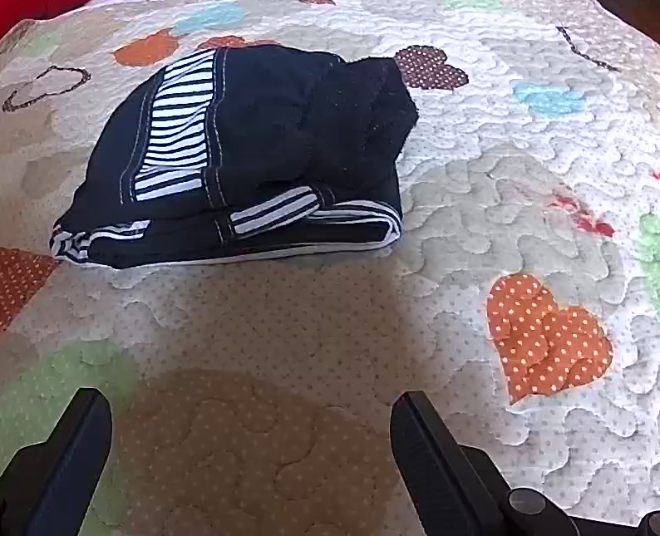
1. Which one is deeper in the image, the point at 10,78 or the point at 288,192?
the point at 10,78
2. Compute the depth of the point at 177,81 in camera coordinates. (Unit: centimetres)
about 26.2 centimeters
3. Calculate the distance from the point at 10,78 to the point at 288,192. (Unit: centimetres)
about 48.7 centimeters
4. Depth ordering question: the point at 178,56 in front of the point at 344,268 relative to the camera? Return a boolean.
false
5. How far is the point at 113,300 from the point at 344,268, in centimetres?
about 10.9 centimeters
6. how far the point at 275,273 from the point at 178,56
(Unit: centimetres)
about 31.0 centimeters
